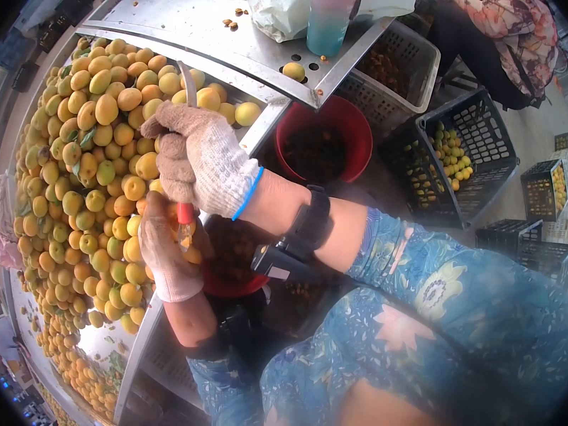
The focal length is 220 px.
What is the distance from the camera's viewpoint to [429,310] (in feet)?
0.486

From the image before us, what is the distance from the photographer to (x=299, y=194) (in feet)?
0.679

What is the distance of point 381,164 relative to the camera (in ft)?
2.499

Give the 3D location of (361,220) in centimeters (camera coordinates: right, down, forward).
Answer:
(7.9, 0.8, 21.5)

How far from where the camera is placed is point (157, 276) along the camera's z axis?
0.679ft

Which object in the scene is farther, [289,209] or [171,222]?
[171,222]

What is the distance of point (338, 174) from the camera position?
68.6 centimetres

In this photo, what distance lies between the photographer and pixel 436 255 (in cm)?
17.1

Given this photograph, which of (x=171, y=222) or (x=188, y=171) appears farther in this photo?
(x=171, y=222)

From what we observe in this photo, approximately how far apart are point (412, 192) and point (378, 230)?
0.628 m

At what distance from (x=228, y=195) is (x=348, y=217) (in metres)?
0.117

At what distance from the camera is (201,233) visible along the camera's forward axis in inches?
9.76

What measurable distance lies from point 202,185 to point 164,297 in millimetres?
140

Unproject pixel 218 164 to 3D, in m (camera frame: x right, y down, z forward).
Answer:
(-0.055, -0.040, 0.176)

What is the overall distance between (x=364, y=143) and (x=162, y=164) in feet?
1.683

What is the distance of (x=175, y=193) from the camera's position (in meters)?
0.190

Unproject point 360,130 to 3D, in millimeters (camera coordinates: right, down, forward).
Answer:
(209, -225, 548)

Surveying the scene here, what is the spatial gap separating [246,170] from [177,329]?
214mm

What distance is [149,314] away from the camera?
309 mm

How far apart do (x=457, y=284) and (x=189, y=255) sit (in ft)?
0.867
